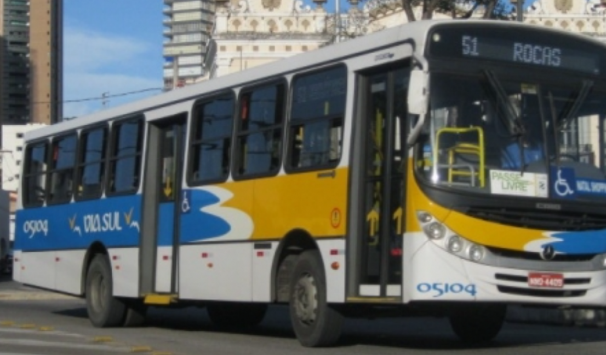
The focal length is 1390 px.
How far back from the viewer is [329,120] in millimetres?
15294

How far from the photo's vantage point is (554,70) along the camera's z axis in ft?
47.6

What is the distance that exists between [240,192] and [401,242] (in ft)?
11.8

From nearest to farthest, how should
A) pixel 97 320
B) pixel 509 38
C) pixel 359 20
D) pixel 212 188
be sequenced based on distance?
pixel 509 38 → pixel 212 188 → pixel 97 320 → pixel 359 20

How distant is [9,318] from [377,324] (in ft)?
19.3

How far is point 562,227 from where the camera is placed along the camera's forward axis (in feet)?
46.0

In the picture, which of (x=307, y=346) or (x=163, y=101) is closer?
(x=307, y=346)

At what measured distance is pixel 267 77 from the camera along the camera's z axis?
659 inches

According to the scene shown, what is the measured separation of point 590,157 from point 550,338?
3.78m

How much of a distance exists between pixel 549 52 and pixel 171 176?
21.5 ft

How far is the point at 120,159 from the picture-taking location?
20739 millimetres

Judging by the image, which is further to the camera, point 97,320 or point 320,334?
point 97,320

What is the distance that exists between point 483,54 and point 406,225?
194 cm

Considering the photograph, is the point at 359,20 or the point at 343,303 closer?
the point at 343,303

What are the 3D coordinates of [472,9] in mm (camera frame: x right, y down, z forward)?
(3653, -3624, 30053)

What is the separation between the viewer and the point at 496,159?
13784 millimetres

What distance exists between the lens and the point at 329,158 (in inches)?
597

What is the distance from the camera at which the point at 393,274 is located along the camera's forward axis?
1413cm

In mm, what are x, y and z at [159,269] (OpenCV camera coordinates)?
(-1977, 1270, 19203)

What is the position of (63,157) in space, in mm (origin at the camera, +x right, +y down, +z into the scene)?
(-3916, -332, 22796)

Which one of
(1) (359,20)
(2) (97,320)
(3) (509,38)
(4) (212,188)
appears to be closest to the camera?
(3) (509,38)

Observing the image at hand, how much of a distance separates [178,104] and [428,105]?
624 centimetres

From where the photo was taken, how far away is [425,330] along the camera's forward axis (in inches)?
768
